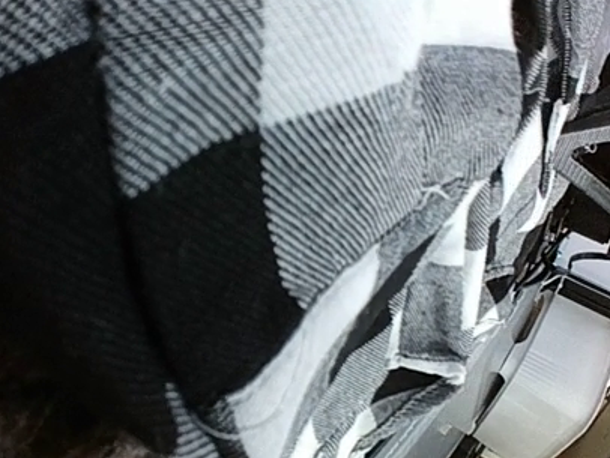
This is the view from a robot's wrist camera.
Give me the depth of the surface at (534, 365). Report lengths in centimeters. 74.9 centimeters
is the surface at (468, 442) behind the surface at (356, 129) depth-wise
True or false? True
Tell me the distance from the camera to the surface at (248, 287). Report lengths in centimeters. 6.4 centimeters
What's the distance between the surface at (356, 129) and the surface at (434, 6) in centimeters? 2.9 centimeters
